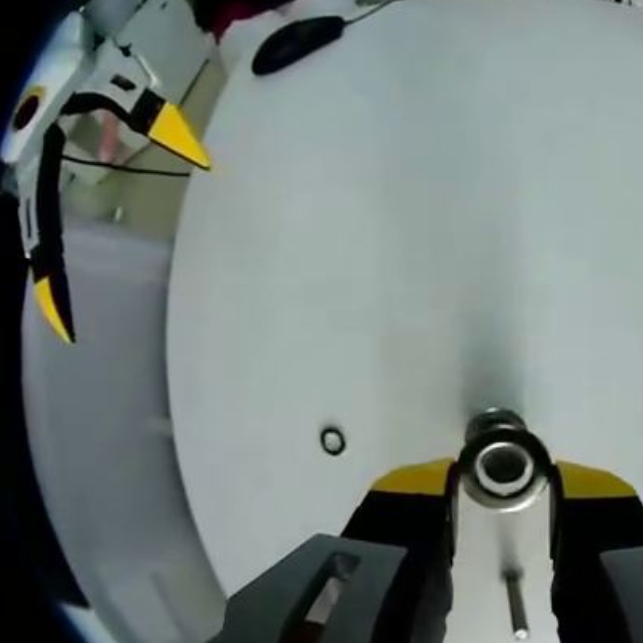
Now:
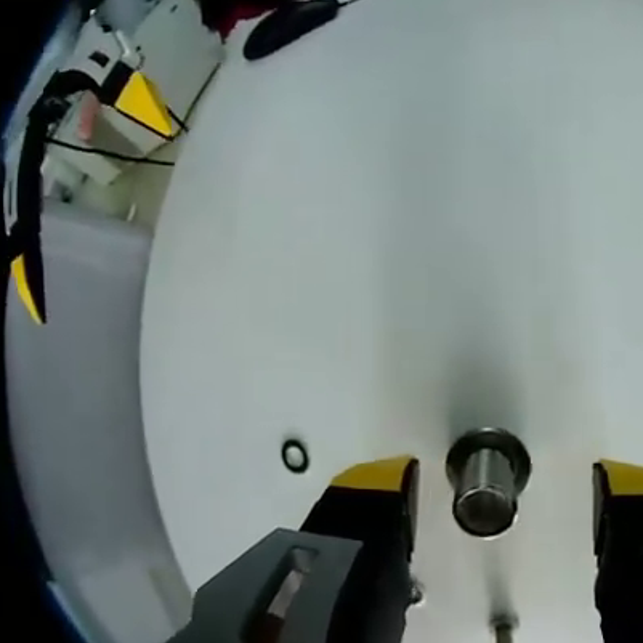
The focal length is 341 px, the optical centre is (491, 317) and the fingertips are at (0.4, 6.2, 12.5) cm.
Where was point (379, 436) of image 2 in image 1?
[403, 421]
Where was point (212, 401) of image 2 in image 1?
[246, 398]
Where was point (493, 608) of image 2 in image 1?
[503, 563]
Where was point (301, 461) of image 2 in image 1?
[338, 445]
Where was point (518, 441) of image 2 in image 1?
[526, 426]
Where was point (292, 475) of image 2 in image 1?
[330, 457]
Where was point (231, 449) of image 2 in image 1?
[268, 440]
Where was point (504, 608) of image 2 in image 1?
[512, 562]
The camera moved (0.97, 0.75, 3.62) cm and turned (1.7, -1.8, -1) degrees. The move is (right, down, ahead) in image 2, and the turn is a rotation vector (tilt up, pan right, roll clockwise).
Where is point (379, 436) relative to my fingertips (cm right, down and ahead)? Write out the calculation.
Same point in image 1: (403, 421)
Lens distortion: too large to triangulate
Depth ≈ 15.4 cm
Right of the camera ≈ -5.5 cm
Down from the camera ≈ 5.9 cm
From the fingertips = (right, down, depth) - fingertips = (-5.5, 5.9, 15.4) - (0.4, 6.2, 12.5) = (-5.9, -0.3, 2.9) cm
If I closed now, would that point be between the fingertips? no
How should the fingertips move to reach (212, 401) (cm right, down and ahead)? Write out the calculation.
Same point in image 1: (246, 398)
Lens distortion: too large to triangulate
Depth ≈ 15.6 cm
Right of the camera ≈ -17.5 cm
Down from the camera ≈ 5.3 cm
From the fingertips = (right, down, depth) - fingertips = (-17.5, 5.3, 15.6) - (0.4, 6.2, 12.5) = (-17.9, -0.9, 3.1) cm
If I closed now, would that point be between the fingertips? no
